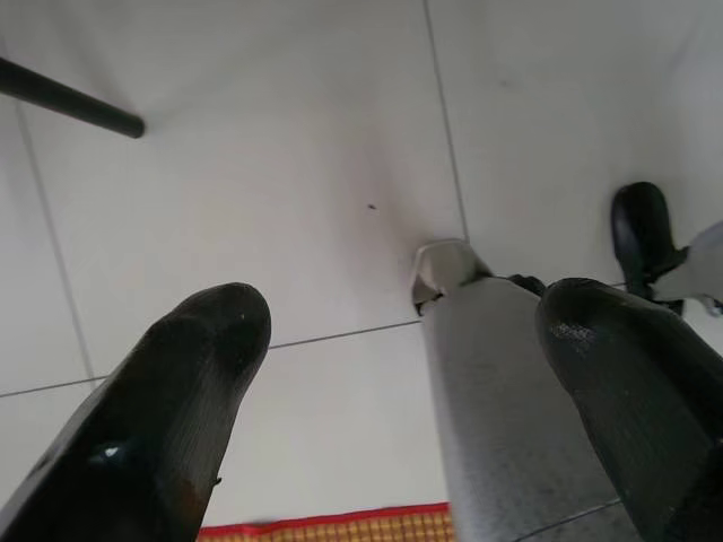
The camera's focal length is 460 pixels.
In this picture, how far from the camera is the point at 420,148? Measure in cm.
60.0

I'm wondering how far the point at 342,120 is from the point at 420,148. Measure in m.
0.110

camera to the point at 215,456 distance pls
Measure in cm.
7.6

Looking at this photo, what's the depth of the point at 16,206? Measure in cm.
64.6

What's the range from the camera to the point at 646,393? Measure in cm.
6.9

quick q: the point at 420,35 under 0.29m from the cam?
no

